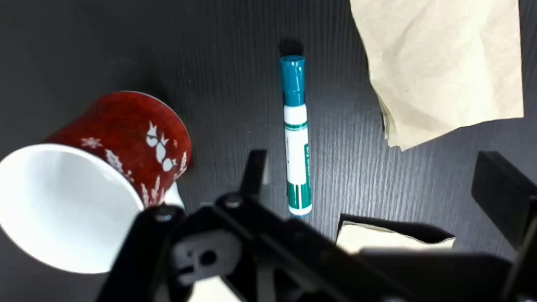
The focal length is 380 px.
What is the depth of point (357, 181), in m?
0.326
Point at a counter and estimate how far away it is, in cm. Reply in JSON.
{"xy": [211, 26], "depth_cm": 27.7}
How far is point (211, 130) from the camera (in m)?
0.311
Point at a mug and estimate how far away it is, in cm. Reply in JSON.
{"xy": [131, 133], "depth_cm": 24.8}
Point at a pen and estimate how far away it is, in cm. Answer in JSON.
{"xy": [296, 141], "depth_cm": 29.1}
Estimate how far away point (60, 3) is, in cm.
27.6
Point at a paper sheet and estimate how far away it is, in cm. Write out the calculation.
Location: (441, 47)
Edge pixels: (363, 43), (518, 8)
Size in the image = sqrt((518 - 363)**2 + (43 - 8)**2) = 159 px
True size ~ 10.7 cm
Depth = focal length * true size / size in the image = 380 * 10.7 / 159 = 25.6 cm
